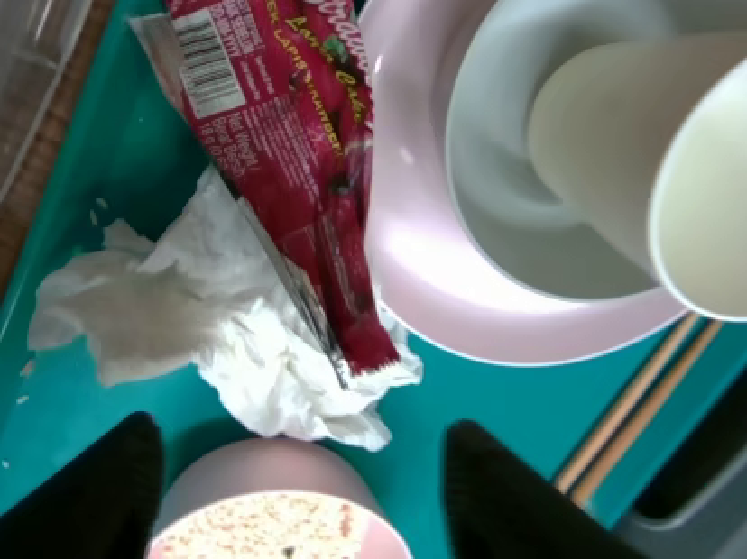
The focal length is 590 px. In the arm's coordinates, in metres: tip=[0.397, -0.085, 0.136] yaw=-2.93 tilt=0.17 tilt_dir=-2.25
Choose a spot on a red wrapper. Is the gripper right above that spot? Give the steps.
Red wrapper: pixel (276, 92)
Where the gripper would land: (262, 244)
Error right in the image ~ 0.006 m
Error up in the image ~ 0.044 m
Image right, in the arm's axes = (cos(yaw), sin(yaw)) = (cos(-2.93), sin(-2.93)) = (-0.978, -0.210)
Image up, in the arm's axes = (-sin(yaw), cos(yaw)) = (0.210, -0.978)
Move = error right * image right + error up * image up = 0.006 * (-0.978, -0.210) + 0.044 * (0.210, -0.978) = (0.003, -0.044) m
Goal = tip + move = (0.397, -0.085) + (0.003, -0.044) = (0.400, -0.129) m
Length of the move = sqrt(0.003**2 + (-0.044)**2) = 0.044 m
Lined up (within 0.02 m)? 0.044 >= 0.02, so no
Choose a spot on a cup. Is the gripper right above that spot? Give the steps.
Cup: pixel (706, 134)
Where the gripper would land: (262, 244)
Error right in the image ~ 0.111 m
Error up in the image ~ 0.040 m
Image right, in the arm's axes = (cos(yaw), sin(yaw)) = (cos(-2.93), sin(-2.93)) = (-0.978, -0.210)
Image up, in the arm's axes = (-sin(yaw), cos(yaw)) = (0.210, -0.978)
Move = error right * image right + error up * image up = 0.111 * (-0.978, -0.210) + 0.040 * (0.210, -0.978) = (-0.100, -0.062) m
Goal = tip + move = (0.397, -0.085) + (-0.100, -0.062) = (0.297, -0.147) m
Length of the move = sqrt((-0.100)**2 + (-0.062)**2) = 0.118 m
Lined up (within 0.02 m)? 0.118 >= 0.02, so no
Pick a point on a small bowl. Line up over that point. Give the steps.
Small bowl: pixel (260, 475)
Where the gripper would land: (262, 244)
Error right in the image ~ -0.001 m
Error up in the image ~ -0.102 m
Image right, in the arm's axes = (cos(yaw), sin(yaw)) = (cos(-2.93), sin(-2.93)) = (-0.978, -0.210)
Image up, in the arm's axes = (-sin(yaw), cos(yaw)) = (0.210, -0.978)
Move = error right * image right + error up * image up = -0.001 * (-0.978, -0.210) + (-0.102) * (0.210, -0.978) = (-0.020, 0.100) m
Goal = tip + move = (0.397, -0.085) + (-0.020, 0.100) = (0.377, 0.015) m
Length of the move = sqrt((-0.020)**2 + 0.100**2) = 0.102 m
Lined up already (within 0.02 m)? 0.102 >= 0.02, so no
